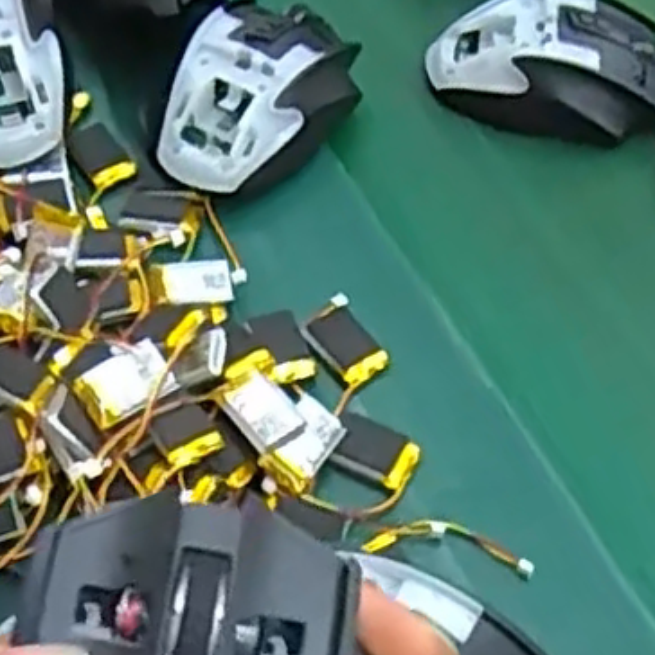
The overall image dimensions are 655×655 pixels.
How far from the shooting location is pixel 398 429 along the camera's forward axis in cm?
42.2

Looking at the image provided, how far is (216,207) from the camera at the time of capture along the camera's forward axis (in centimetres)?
48.9

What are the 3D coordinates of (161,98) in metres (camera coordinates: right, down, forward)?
(-0.072, -0.099, 0.488)

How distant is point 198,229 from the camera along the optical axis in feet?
1.563

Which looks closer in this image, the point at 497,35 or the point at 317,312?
the point at 317,312

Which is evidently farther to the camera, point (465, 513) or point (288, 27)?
point (288, 27)

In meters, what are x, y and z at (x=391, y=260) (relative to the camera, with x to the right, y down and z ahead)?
(0.027, -0.028, 0.466)

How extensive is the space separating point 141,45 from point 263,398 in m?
0.197

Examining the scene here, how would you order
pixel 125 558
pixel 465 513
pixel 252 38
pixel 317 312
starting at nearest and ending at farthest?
pixel 125 558 < pixel 465 513 < pixel 317 312 < pixel 252 38

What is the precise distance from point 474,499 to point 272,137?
18.0cm

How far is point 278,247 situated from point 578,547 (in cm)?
17.9

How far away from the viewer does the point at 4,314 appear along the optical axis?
16.24 inches

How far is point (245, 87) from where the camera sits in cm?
48.3

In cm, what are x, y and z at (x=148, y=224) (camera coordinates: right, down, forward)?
(-7.4, -4.3, 47.1)

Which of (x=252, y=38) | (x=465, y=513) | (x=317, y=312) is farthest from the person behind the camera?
(x=252, y=38)

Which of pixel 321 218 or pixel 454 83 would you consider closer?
pixel 321 218

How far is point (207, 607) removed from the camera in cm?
19.2

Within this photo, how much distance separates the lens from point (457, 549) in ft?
1.299

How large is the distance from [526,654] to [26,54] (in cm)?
30.6

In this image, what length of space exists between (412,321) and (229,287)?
0.248 ft

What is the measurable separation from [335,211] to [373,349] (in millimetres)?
79

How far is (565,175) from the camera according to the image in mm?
530

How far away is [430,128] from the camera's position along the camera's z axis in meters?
0.545
